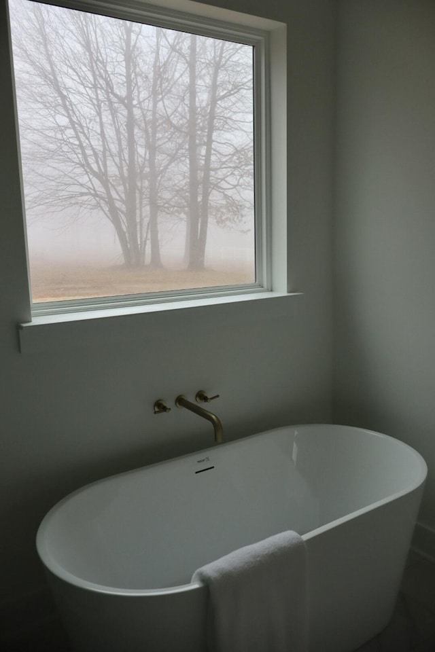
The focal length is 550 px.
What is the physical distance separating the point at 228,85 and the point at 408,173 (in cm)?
88

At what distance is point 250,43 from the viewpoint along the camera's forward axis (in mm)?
2455

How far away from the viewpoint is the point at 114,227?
222 cm

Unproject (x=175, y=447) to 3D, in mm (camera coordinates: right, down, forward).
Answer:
(-177, 512, 2322)

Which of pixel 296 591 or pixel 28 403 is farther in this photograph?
pixel 28 403

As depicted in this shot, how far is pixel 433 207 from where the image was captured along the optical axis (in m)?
2.20

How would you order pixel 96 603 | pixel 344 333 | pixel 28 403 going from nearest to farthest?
pixel 96 603
pixel 28 403
pixel 344 333

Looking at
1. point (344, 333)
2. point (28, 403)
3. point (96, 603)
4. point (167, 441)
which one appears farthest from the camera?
point (344, 333)

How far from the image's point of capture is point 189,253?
7.98ft

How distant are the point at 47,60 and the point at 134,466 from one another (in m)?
1.58

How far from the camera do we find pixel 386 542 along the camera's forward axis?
1.84 metres

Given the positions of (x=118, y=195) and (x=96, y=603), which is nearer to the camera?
(x=96, y=603)

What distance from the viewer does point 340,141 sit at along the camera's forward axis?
2582 mm

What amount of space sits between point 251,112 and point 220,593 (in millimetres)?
1999

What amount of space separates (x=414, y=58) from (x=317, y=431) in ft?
5.19

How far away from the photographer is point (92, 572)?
6.03 ft

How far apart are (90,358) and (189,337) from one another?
44cm

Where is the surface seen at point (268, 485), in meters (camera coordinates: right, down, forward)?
(0.22, 0.68, 2.34)

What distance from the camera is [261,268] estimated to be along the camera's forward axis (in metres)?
2.64

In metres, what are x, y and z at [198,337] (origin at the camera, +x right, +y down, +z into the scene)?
(-0.08, 0.05, 2.32)

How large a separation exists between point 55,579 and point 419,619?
140 centimetres

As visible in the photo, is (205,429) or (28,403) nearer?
(28,403)

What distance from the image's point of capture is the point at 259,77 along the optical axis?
2.50 meters
